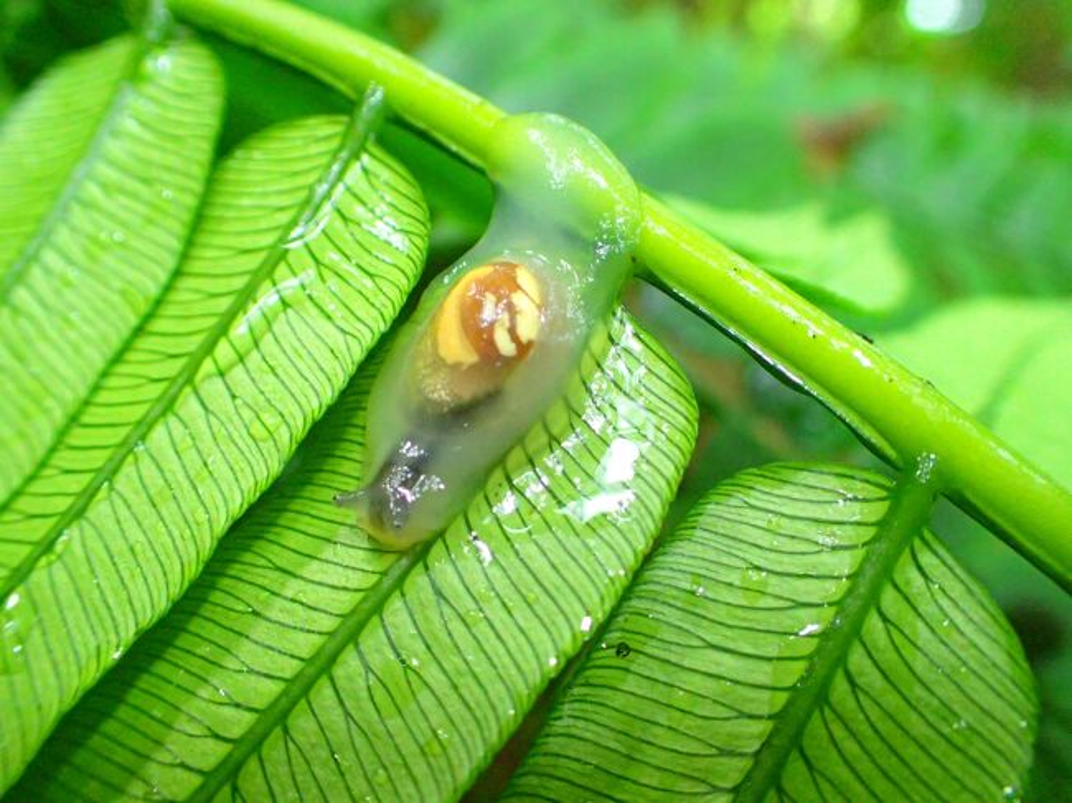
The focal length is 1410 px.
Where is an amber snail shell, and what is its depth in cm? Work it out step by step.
Pixel: (480, 335)
Endpoints: (429, 406), (526, 267)
Size in the image = √((526 - 429)² + (406 - 267)²) = 169 px
True size ≈ 1.1 cm
Distance from the camera = focal length × true size / size in the image = 1410 × 1.1 / 169 = 9.2 cm
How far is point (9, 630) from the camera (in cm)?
8.8
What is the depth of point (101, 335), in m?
0.10
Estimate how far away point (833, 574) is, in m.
0.09
